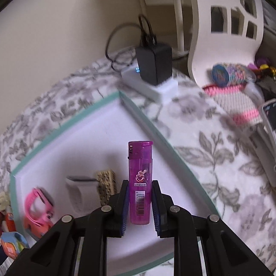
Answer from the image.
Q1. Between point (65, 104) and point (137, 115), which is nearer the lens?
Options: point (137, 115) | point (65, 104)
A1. point (137, 115)

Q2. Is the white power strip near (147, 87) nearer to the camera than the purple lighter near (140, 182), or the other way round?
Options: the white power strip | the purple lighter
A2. the purple lighter

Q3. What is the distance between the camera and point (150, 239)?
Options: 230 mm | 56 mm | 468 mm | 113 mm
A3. 113 mm

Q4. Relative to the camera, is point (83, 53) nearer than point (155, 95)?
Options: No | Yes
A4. No

